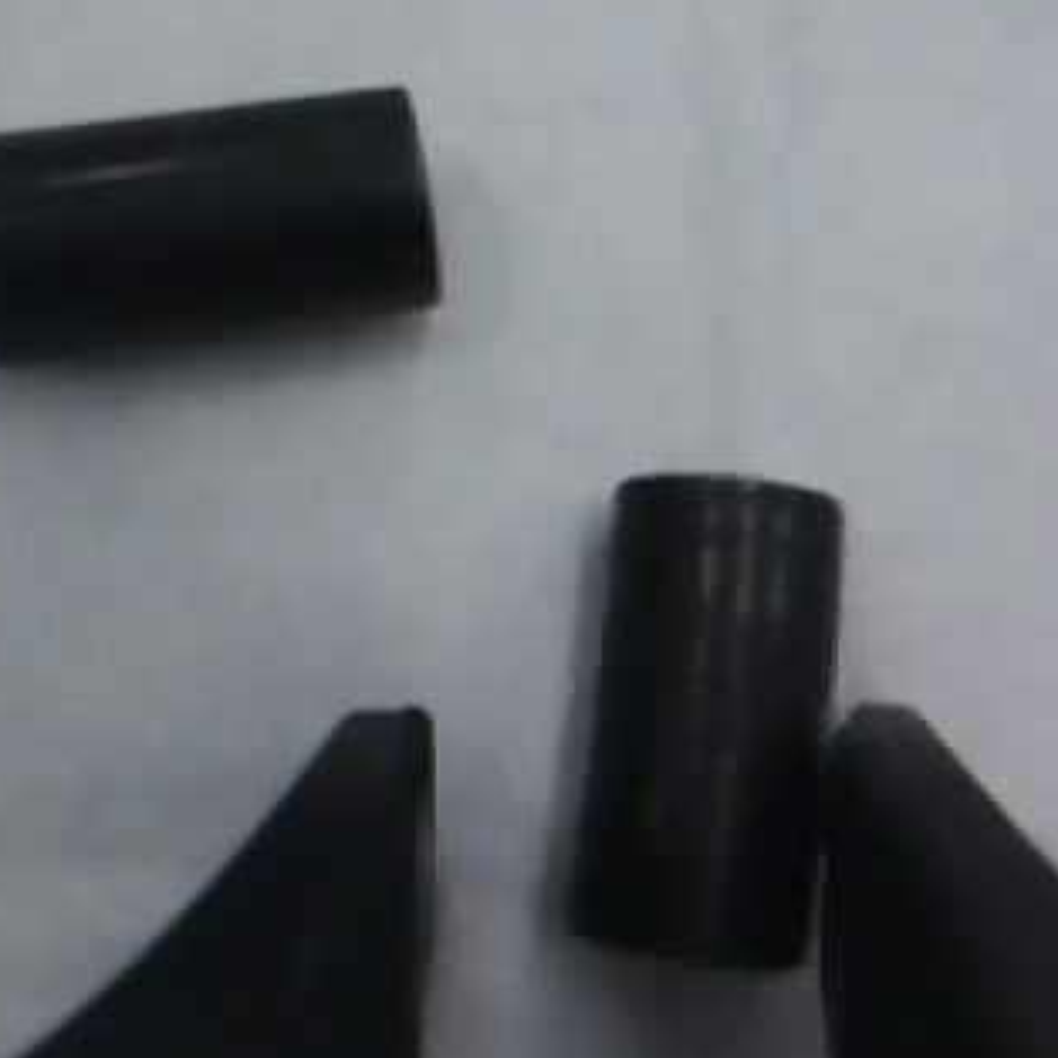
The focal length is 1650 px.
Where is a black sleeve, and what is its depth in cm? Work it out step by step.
Pixel: (701, 714)
Edge pixels: (676, 962), (721, 474)
Apparent size = √((721 − 676)² + (962 − 474)²) = 490 px
True size ≈ 3.5 cm
Depth = focal length × true size ÷ apparent size = 1650 × 3.5 ÷ 490 = 11.8 cm
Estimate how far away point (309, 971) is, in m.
0.08
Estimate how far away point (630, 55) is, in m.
0.14
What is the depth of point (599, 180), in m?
0.14
